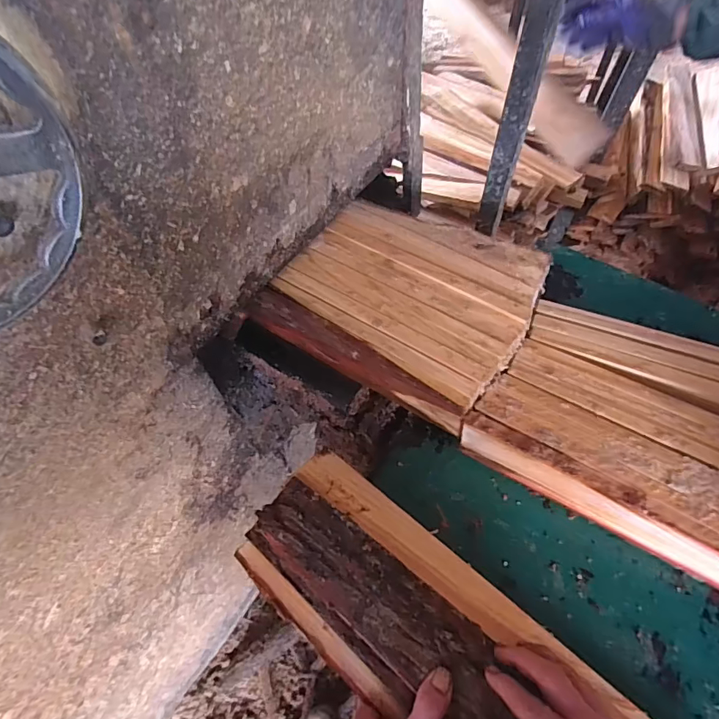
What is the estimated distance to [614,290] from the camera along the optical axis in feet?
2.242

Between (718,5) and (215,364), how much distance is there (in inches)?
32.38

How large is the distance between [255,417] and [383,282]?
0.926 ft

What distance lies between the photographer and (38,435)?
38.0cm

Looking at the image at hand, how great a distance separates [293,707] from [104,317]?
113.0 cm

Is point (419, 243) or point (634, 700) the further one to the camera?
point (419, 243)

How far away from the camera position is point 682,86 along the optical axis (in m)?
1.266

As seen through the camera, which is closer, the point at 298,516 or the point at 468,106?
the point at 298,516

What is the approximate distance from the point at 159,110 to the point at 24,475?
31.9cm

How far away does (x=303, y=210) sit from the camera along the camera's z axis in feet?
1.778

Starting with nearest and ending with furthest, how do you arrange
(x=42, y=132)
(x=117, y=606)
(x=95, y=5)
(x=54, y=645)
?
(x=42, y=132), (x=95, y=5), (x=54, y=645), (x=117, y=606)

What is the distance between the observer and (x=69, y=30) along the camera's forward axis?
0.261m

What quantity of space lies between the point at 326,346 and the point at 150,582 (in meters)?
0.446

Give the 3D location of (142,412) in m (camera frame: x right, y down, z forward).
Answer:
(-0.226, 0.055, 0.473)

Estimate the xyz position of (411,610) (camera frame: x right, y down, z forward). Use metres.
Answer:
(0.047, 0.226, 0.410)

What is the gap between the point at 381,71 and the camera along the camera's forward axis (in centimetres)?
54.4

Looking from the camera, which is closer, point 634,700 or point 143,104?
point 143,104

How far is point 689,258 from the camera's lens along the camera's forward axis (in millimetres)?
1321

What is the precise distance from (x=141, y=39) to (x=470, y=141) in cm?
90.7

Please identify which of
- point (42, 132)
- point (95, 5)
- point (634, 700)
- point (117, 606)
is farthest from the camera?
point (117, 606)

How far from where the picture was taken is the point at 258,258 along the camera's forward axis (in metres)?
0.514

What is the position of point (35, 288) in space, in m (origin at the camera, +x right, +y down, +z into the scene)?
(-0.187, -0.041, 0.262)

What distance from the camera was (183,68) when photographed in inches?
13.05
